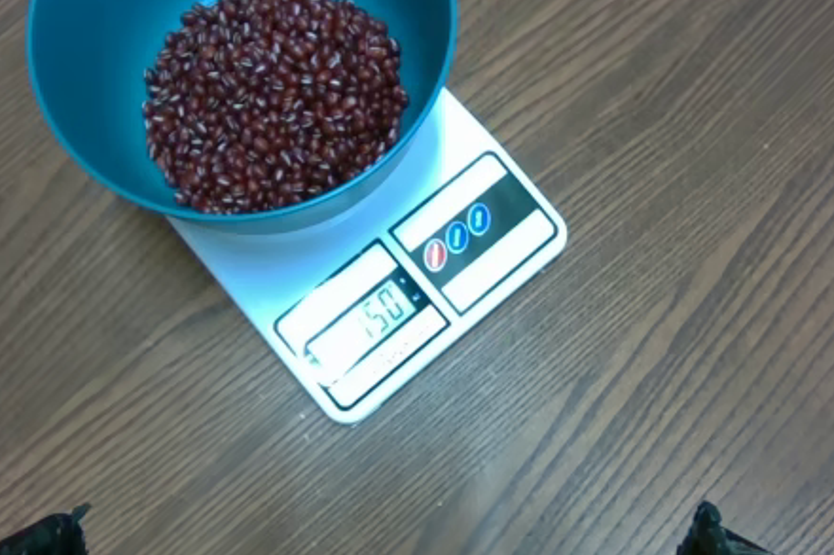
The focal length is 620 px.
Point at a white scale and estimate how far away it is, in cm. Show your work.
Position in the image: (361, 292)
Edge pixels: (256, 329), (491, 137)
Size in the image = sqrt((491 - 256)^2 + (329 - 137)^2) = 303 px
Actual size: about 15.2 cm
Depth = focal length * actual size / size in the image = 620 * 15.2 / 303 = 31.1 cm
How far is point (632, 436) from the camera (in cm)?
30.3
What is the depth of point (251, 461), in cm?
30.2
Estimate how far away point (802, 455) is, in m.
0.300
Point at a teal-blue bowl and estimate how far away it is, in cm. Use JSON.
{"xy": [95, 29], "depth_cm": 26.6}
